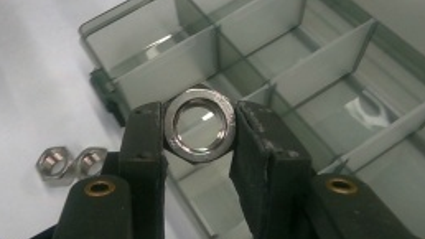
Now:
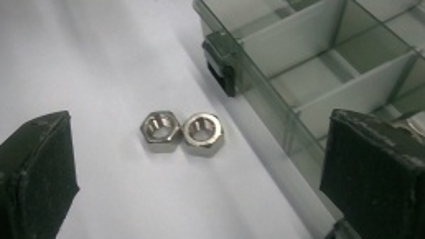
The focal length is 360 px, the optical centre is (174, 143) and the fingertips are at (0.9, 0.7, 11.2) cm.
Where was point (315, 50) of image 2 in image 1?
[204, 75]
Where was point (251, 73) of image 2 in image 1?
[128, 110]
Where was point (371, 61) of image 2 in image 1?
[247, 87]
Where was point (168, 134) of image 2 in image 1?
[62, 169]
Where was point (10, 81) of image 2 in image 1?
out of view
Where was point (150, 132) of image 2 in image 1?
[46, 168]
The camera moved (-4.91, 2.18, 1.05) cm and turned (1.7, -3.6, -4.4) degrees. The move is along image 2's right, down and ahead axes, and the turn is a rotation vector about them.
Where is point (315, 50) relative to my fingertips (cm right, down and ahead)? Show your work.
In image 1: (204, 75)
Lens distortion: small
Corrected for the turn = (204, 75) rotated by (-1.7, 3.6, 4.4) degrees = (231, 89)
Shift in x = 231 − 315 = -84 px
Pixels from centre = 231 − 174 = 57 px
Depth = (focal length × move right − pixels from centre × move ahead) / shift = (360 × (-4.91) − 57 × 1.05) / (-84) = (-1767.6 − 59.85) / (-84) = -1827.45 / (-84) = 21.8 cm
Right of the camera = (x − centre x) × depth / focal length = (315 − 174) × 21.8 / 360 = 8.5 cm
Down from the camera = (y − centre y) × depth / focal length = (50 − 143) × 21.8 / 360 = -5.6 cm
Offset = (right, down, depth) − fingertips = (8.5, -5.6, 21.8) − (0.9, 0.7, 11.2) = (7.6, -6.3, 10.6) cm
Between the fingers? no
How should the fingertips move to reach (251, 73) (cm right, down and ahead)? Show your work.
In image 1: (128, 110)
Lens distortion: small
Corrected for the turn = (128, 110) rotated by (-1.7, 3.6, 4.4) degrees = (153, 118)
Shift in x = 153 − 251 = -98 px
Pixels from centre = 153 − 174 = -21 px
Depth = (focal length × move right − pixels from centre × move ahead) / shift = (360 × (-4.91) − (-21) × 1.05) / (-98) = (-1767.6 − (-22.05)) / (-98) = -1745.55 / (-98) = 17.8 cm
Right of the camera = (x − centre x) × depth / focal length = (251 − 174) × 17.8 / 360 = 3.8 cm
Down from the camera = (y − centre y) × depth / focal length = (73 − 143) × 17.8 / 360 = -3.5 cm
Offset = (right, down, depth) − fingertips = (3.8, -3.5, 17.8) − (0.9, 0.7, 11.2) = (2.9, -4.2, 6.6) cm
Between the fingers? no
